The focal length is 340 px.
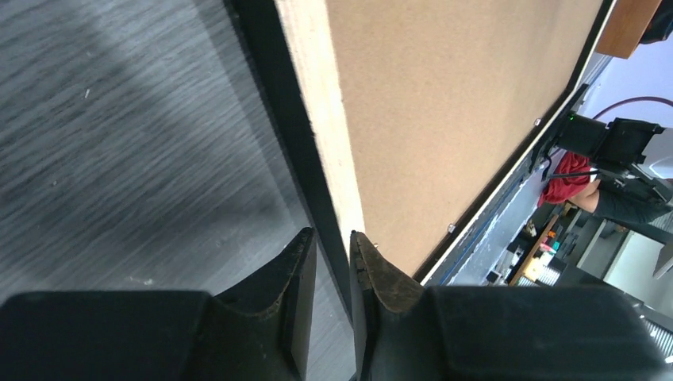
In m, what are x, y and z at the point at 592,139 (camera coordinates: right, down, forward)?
(0.428, -0.089, 0.566)

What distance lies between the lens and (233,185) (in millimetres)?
123

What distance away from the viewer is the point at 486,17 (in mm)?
188

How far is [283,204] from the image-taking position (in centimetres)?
15.0

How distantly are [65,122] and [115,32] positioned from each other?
0.023 meters

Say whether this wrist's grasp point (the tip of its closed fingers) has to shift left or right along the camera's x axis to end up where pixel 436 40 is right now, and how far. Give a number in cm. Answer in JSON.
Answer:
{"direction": "right", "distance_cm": 5.0}

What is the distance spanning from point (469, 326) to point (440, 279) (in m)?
0.476

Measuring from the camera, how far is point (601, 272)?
358.7 cm

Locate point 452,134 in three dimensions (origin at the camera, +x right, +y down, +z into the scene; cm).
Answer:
(8.1, -4.0, 23.7)

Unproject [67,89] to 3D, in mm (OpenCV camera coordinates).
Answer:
(-59, -23, 75)

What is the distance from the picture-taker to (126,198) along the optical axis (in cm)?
9.6

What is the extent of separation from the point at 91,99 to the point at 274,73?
49 millimetres

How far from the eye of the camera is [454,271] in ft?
1.744

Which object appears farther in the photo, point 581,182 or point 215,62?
point 581,182

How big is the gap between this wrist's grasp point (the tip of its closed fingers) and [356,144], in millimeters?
42

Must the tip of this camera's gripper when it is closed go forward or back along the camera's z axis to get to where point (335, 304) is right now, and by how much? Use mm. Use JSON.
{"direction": "forward", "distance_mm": 96}

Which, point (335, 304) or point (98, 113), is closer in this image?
point (98, 113)

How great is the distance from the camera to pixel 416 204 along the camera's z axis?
0.250 meters

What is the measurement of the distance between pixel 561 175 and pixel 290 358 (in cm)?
81.9

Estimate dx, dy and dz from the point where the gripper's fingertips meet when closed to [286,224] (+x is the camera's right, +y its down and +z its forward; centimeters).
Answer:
(-2.0, -0.3, 0.8)

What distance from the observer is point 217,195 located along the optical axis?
0.120m

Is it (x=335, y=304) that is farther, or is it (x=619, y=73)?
(x=619, y=73)

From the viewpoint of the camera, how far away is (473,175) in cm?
33.4

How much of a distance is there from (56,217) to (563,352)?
0.106 metres

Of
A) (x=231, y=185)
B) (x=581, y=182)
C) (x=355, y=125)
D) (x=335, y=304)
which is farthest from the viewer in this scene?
(x=581, y=182)

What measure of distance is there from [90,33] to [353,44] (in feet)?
0.265

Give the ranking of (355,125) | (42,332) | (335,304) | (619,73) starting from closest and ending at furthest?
(42,332) < (355,125) < (335,304) < (619,73)
